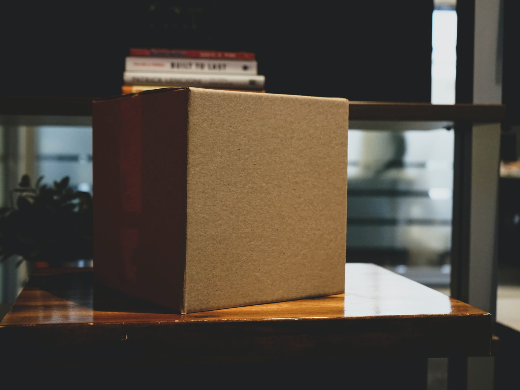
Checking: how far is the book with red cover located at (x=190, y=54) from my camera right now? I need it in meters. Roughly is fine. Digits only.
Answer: 1.12
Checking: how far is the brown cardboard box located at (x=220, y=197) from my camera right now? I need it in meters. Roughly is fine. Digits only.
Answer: 0.81
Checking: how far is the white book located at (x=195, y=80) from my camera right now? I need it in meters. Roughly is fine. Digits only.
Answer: 1.12
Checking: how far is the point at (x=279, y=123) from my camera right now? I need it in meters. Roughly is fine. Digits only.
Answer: 0.83
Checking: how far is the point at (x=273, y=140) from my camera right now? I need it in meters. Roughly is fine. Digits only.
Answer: 0.83
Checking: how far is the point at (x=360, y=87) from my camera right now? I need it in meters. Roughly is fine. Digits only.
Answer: 1.41
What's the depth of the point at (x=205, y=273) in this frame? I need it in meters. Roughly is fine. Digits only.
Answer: 0.82
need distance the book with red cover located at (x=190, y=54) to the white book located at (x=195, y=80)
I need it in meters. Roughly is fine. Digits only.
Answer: 0.04
